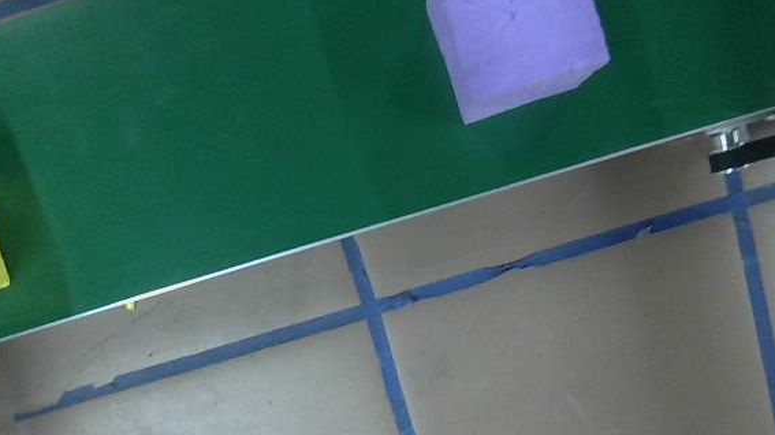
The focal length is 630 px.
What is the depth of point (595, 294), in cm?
41.0
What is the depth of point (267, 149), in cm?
32.8
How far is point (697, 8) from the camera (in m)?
0.315
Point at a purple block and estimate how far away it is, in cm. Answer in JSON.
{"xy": [518, 37], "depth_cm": 28.4}
